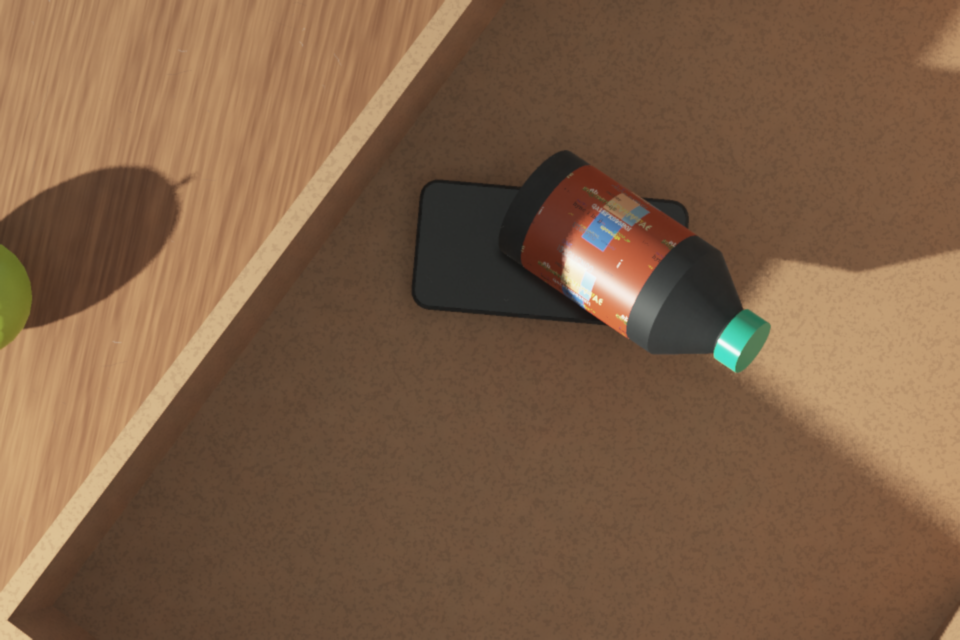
[request] Not the pixel distance, the real one: how far is the bottle located at x=629, y=264 from the spot at x=291, y=279? Give it in feet.
[reply] roughly 0.6 feet
[request] The bottle located at x=629, y=264 — depth? Give it in feet.
[reply] roughly 5.4 feet
[request] what is distance between the spot at x=90, y=593 and the spot at x=66, y=62
Give it in feet.
[reply] roughly 0.9 feet
[request] the spot at x=605, y=449 further than 9 feet from cam
True or false?
[reply] false
[request] Looking at this photo, what's the depth of the spot at x=807, y=291? Give it in feet.
[reply] roughly 5.7 feet
